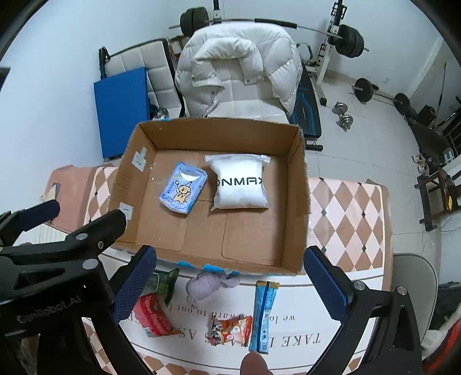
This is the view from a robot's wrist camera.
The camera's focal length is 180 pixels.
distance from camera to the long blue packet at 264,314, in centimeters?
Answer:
27.5
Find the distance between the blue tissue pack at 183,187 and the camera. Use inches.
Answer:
12.9
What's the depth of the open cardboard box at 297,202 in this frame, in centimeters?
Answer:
27.9
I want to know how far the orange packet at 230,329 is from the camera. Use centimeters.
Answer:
27.0
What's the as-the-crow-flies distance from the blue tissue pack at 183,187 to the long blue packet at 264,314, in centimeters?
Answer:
28.4
